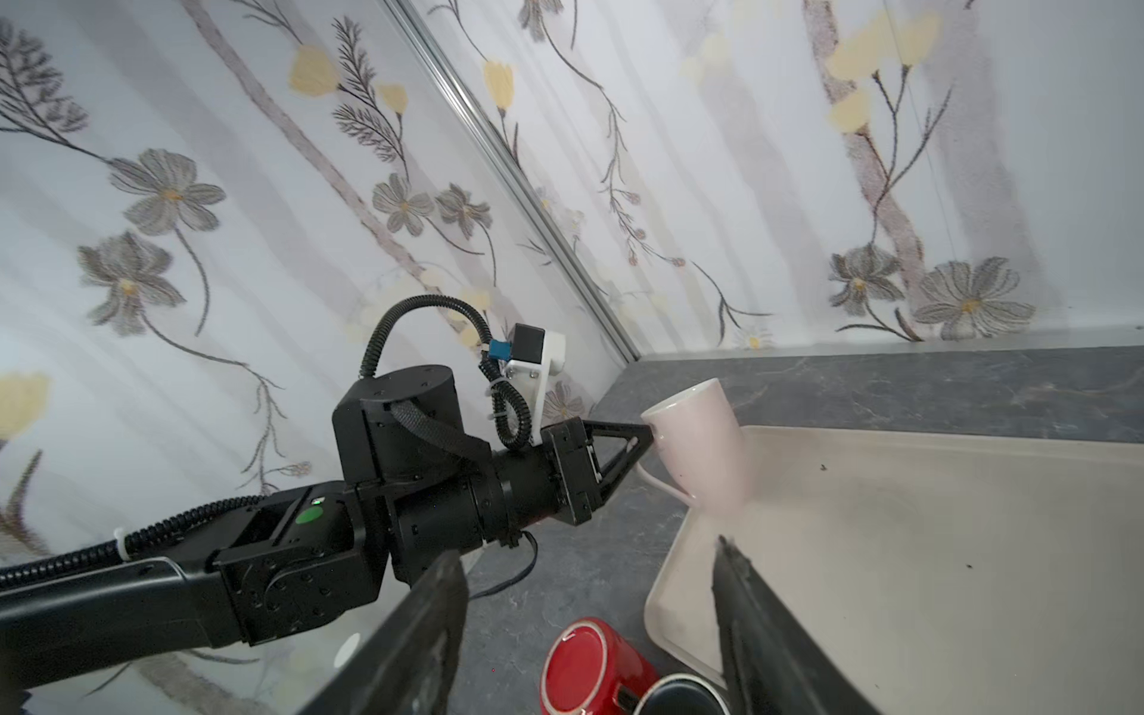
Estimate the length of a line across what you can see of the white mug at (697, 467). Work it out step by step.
True size ≈ 11.2 cm
Opposite edges: (665, 399), (719, 514)
Size in pixels = √((719 − 665)² + (514 − 399)²) = 127 px
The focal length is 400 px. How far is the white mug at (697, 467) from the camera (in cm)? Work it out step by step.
Depth = focal length × true size / size in pixels = 400 × 11.2 / 127 = 35.3 cm
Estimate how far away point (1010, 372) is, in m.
0.414
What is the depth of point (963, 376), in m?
0.440
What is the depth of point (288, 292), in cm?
59.6
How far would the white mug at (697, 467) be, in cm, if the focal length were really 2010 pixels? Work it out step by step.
Depth = focal length × true size / size in pixels = 2010 × 11.2 / 127 = 177.3 cm
